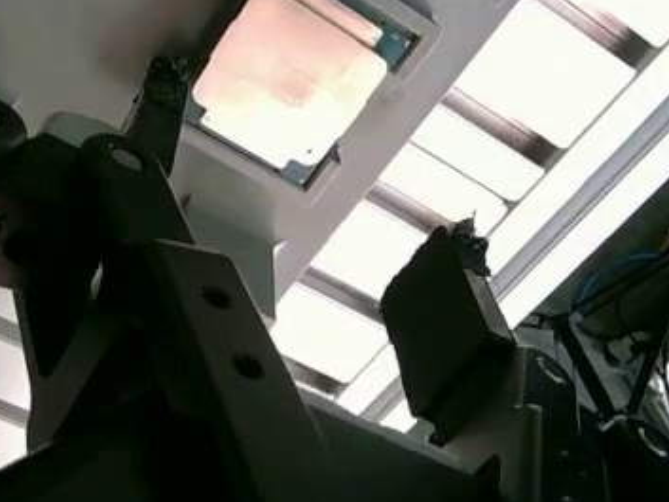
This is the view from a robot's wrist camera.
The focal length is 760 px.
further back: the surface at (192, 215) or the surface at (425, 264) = surface at (192, 215)
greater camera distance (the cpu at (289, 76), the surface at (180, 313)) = cpu at (289, 76)
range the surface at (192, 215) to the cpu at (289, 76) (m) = 0.059
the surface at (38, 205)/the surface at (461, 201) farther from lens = surface at (461, 201)
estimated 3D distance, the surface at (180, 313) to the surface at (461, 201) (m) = 0.186
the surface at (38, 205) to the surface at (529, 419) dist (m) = 0.071
